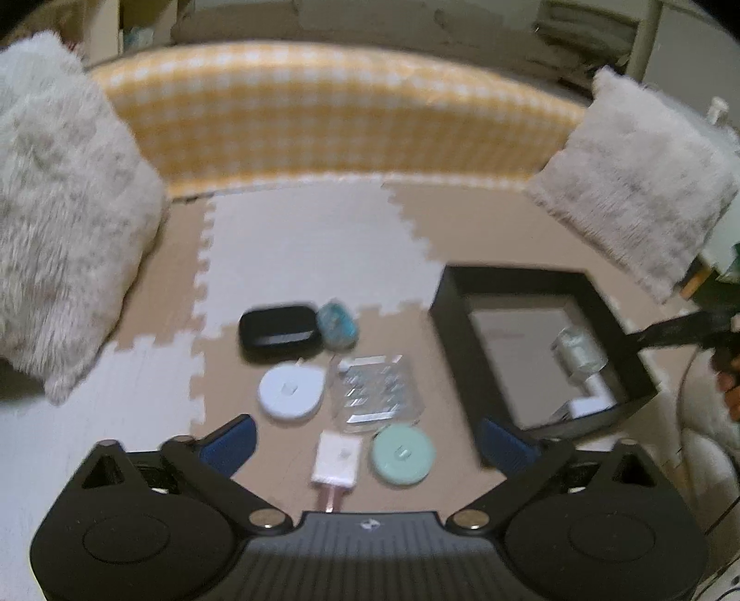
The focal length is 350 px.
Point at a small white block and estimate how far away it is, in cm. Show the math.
Pixel: (337, 456)
Edges: (316, 455), (359, 464)
Size in the image = sqrt((359 - 316)**2 + (464 - 455)**2) = 44 px
Actual size ~ 3.1 cm
Depth = focal length * actual size / size in the image = 350 * 3.1 / 44 = 24.7 cm
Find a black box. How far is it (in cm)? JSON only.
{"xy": [489, 391], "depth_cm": 24.5}
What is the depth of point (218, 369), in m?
0.293
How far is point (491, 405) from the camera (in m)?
0.242
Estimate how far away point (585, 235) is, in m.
0.541
